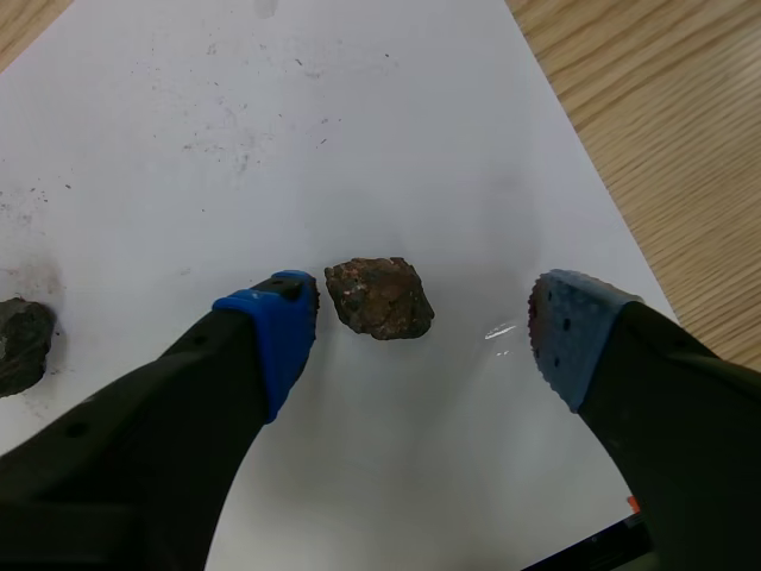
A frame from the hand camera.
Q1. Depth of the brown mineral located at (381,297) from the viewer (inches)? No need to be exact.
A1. 4 inches.

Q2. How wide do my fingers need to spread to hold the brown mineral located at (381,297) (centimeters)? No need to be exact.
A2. 2 centimeters.

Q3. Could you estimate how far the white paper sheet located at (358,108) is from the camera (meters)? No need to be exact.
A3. 0.11 meters.

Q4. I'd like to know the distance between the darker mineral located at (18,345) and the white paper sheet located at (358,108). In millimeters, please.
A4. 104 millimeters.

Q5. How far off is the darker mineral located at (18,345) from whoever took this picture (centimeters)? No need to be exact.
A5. 12 centimeters.

